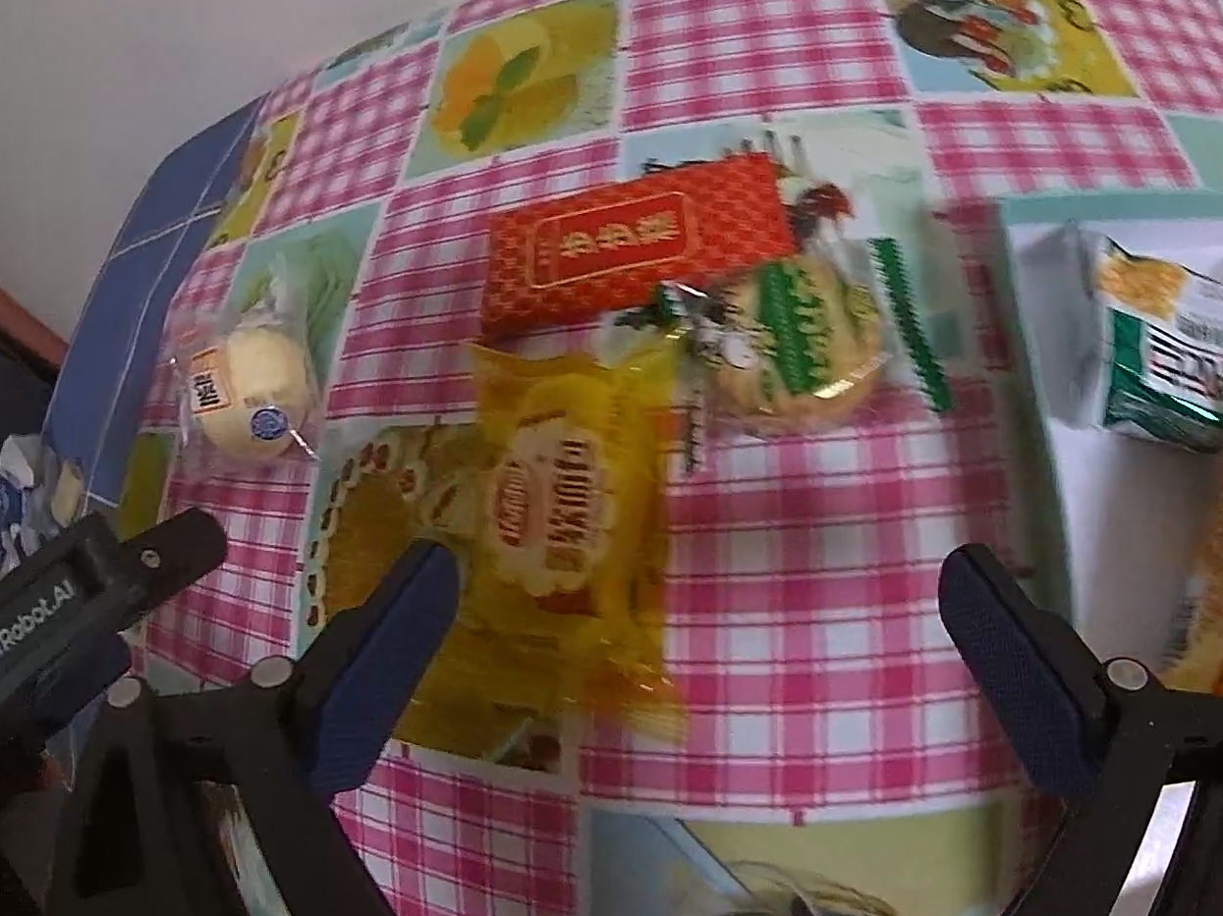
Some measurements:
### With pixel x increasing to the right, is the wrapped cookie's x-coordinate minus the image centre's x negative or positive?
positive

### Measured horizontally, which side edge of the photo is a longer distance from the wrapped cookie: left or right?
left

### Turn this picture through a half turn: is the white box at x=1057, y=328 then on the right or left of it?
left

